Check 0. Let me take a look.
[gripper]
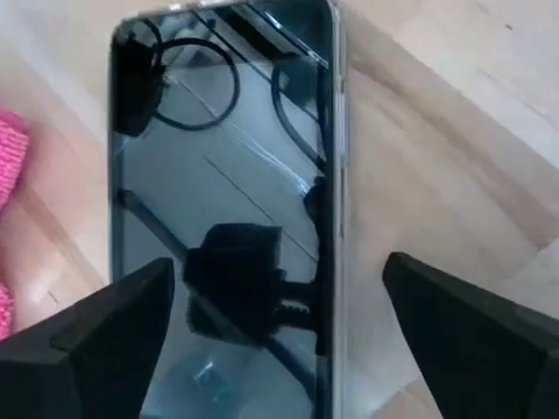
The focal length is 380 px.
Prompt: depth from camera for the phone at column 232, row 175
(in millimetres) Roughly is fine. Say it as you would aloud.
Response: One hundred seven millimetres.

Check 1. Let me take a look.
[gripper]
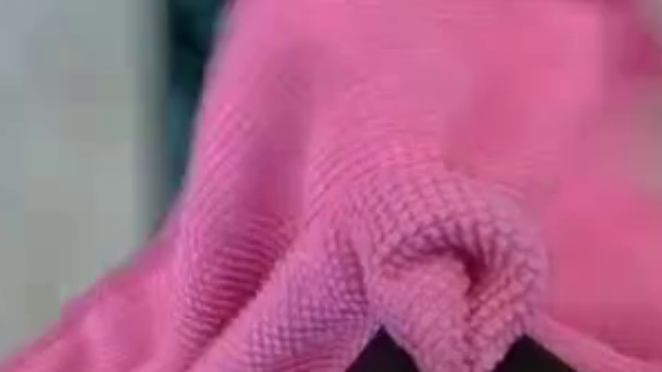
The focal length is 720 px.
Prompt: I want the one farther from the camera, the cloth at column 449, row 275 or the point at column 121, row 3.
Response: The point at column 121, row 3.

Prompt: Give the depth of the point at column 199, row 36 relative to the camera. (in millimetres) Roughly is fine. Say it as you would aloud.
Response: Two hundred eleven millimetres.

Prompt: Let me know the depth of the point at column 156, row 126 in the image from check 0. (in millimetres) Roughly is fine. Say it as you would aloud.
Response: One hundred ten millimetres.

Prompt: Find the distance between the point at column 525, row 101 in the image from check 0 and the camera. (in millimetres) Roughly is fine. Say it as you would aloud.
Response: Ninety-nine millimetres.

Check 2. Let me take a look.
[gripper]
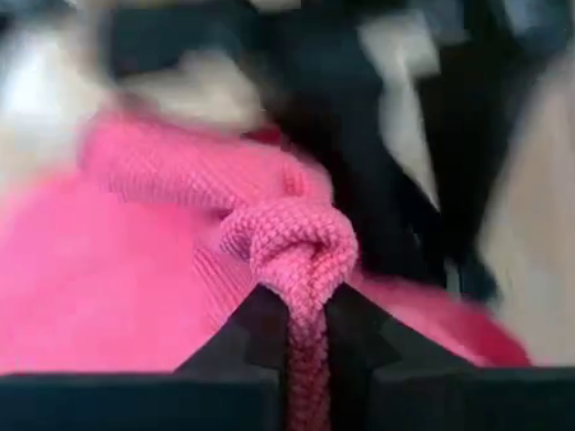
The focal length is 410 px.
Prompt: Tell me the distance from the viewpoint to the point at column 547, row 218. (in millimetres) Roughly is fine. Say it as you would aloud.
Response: One hundred sixty-five millimetres.

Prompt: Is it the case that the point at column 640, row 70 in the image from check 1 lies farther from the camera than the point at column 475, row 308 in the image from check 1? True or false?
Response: True.

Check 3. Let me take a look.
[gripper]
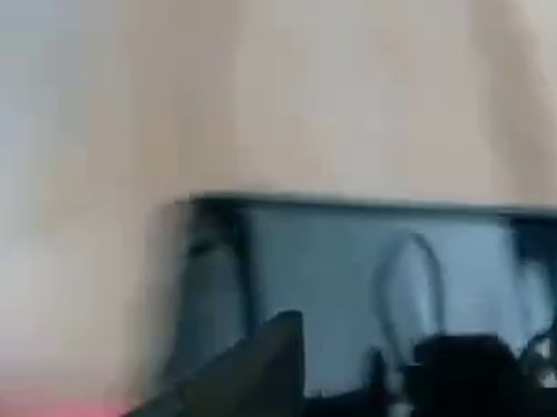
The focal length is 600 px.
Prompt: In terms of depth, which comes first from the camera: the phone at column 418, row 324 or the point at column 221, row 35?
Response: The phone at column 418, row 324.

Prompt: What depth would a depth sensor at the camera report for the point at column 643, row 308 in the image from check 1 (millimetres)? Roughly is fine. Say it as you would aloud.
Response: One hundred thirty-eight millimetres.

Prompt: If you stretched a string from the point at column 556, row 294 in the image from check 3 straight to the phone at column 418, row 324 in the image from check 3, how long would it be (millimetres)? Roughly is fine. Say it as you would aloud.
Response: Forty-two millimetres.

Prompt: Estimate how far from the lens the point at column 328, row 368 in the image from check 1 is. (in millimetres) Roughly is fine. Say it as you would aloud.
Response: Ninety-five millimetres.

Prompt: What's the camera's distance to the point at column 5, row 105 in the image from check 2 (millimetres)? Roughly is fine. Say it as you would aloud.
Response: Two hundred fifteen millimetres.

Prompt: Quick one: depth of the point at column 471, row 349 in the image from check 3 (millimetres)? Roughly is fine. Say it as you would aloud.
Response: One hundred sixty-six millimetres.

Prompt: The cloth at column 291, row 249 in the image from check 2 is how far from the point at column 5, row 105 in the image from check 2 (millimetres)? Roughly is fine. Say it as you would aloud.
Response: Two hundred thirteen millimetres.

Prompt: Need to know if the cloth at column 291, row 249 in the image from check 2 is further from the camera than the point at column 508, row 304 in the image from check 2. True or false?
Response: False.

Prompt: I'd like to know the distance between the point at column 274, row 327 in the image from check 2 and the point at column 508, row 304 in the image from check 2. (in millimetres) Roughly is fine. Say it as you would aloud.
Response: One hundred twelve millimetres.

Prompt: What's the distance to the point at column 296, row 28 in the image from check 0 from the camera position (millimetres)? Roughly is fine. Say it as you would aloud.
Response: One hundred millimetres.

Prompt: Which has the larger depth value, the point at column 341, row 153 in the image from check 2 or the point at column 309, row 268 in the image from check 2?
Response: The point at column 341, row 153 in the image from check 2.

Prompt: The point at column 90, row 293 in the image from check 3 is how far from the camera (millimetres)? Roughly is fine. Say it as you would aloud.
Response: Two hundred twenty-one millimetres.

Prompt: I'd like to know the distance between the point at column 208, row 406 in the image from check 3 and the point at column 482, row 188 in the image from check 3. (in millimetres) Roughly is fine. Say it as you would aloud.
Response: One hundred forty-nine millimetres.

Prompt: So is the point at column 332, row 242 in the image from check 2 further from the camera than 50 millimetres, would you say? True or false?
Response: True.

